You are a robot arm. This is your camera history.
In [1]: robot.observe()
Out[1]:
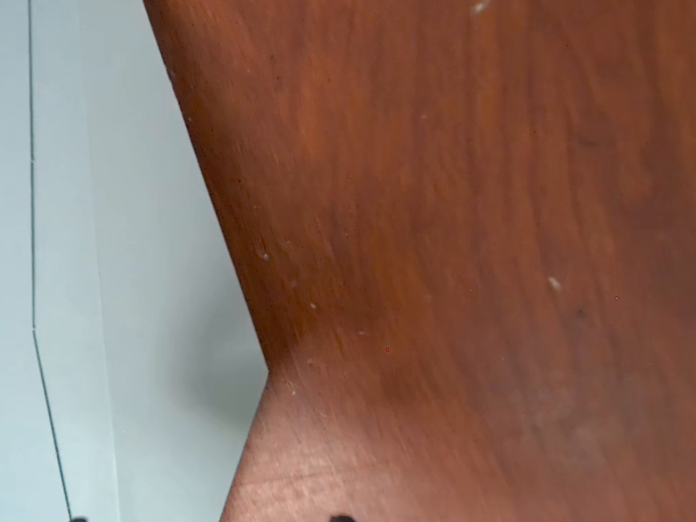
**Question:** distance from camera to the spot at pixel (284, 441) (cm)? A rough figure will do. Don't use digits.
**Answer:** Thirteen centimetres.

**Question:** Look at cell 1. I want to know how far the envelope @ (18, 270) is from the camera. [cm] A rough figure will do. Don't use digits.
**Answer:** Thirteen centimetres.

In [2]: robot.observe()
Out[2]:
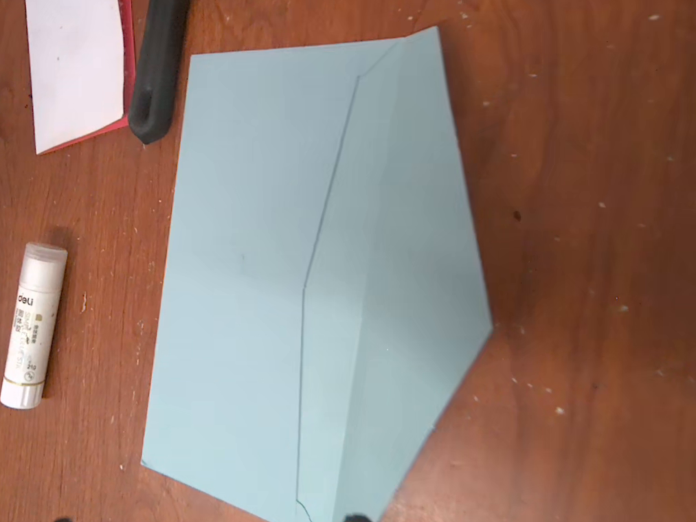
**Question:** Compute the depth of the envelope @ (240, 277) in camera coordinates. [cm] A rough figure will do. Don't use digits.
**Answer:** Twenty-four centimetres.

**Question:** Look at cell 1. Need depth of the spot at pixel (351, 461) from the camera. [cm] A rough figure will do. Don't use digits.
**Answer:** Thirteen centimetres.

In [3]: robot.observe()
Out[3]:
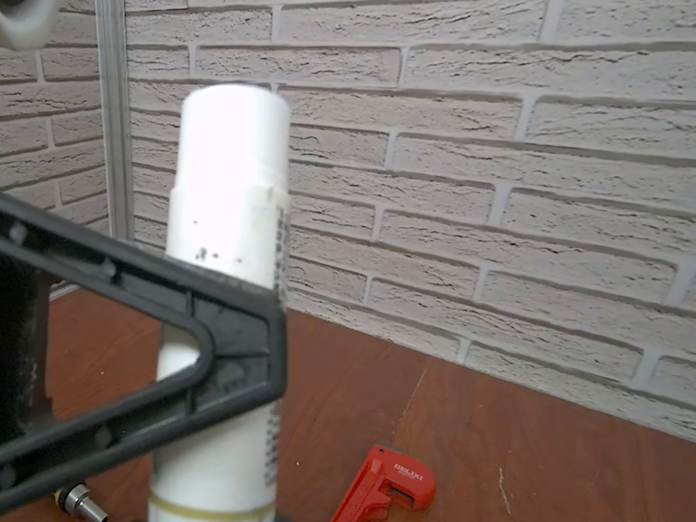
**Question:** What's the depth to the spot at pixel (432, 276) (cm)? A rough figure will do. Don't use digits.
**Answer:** Sixty-seven centimetres.

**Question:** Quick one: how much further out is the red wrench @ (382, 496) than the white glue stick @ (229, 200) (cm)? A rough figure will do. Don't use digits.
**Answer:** Thirty-two centimetres.

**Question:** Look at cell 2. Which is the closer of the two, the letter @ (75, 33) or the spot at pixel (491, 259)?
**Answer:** The spot at pixel (491, 259).

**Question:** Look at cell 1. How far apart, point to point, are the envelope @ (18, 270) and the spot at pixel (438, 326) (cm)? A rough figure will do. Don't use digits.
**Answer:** Thirteen centimetres.

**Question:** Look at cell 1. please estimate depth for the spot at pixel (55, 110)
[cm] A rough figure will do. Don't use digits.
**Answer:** Twelve centimetres.

